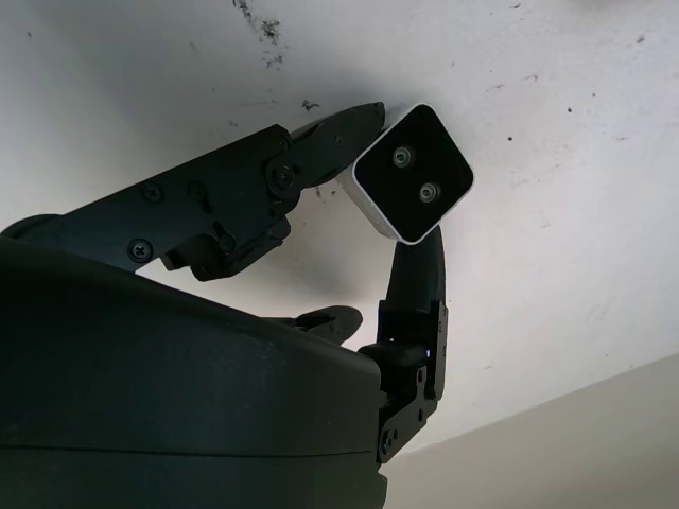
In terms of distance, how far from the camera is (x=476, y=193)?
8.66 inches

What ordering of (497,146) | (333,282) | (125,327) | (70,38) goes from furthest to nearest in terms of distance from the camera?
(333,282), (497,146), (70,38), (125,327)

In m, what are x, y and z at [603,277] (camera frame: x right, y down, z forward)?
(0.199, 0.017, 0.322)

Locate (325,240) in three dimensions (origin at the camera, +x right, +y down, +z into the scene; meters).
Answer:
(-0.012, -0.008, 0.216)

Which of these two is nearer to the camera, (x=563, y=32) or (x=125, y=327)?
(x=125, y=327)

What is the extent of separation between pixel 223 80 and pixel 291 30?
0.029 meters

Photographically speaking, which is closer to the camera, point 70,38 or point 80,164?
point 70,38

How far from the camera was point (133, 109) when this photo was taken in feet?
0.481

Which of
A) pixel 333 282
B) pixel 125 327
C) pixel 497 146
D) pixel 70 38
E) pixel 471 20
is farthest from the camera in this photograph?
pixel 333 282

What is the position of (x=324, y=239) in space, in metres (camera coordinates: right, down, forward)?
(-0.012, -0.009, 0.215)

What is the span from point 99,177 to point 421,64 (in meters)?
0.133

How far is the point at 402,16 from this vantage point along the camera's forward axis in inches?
5.79

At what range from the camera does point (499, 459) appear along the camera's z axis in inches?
21.88

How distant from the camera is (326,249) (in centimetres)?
22.1

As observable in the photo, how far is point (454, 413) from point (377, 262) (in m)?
0.299

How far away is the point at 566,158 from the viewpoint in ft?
0.718

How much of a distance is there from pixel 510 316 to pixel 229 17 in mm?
286

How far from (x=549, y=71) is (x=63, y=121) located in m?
0.192

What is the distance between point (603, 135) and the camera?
0.701 feet

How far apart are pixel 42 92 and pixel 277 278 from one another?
12.8 centimetres

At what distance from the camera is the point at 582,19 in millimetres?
166

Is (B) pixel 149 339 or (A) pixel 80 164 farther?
(A) pixel 80 164

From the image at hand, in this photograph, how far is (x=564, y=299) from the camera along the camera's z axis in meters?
0.332
